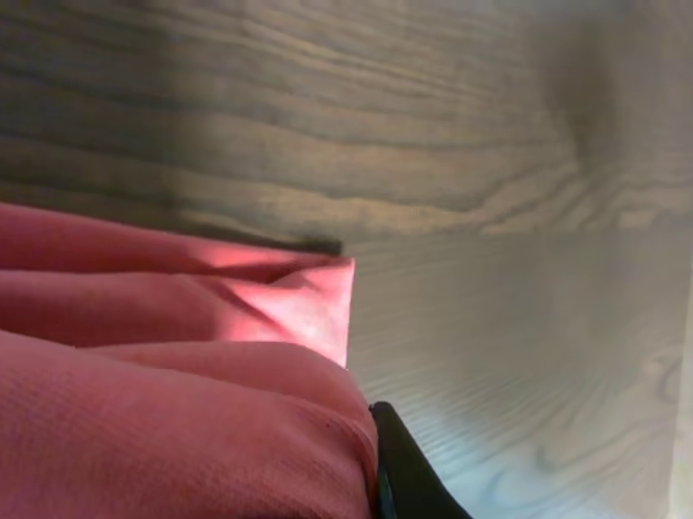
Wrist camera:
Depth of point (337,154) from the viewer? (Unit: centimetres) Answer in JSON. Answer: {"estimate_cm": 22.1}
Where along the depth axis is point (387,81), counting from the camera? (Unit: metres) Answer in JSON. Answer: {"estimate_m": 0.237}
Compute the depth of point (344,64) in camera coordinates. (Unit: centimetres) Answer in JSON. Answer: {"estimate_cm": 21.9}
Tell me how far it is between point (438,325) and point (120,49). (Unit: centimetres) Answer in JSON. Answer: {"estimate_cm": 21.1}
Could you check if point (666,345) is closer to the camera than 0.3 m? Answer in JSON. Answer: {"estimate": false}
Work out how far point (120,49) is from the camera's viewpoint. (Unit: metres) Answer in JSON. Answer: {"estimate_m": 0.159}
